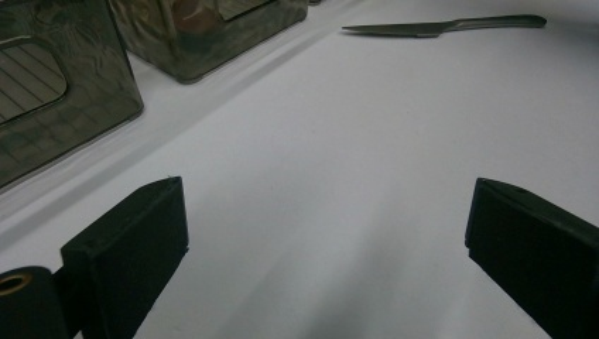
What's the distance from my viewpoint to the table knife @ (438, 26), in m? 0.291
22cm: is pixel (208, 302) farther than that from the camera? no
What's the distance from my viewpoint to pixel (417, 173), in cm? 18.3
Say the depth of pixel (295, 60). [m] 0.246
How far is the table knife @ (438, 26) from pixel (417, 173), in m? 0.187
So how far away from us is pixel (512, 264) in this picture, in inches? 2.8
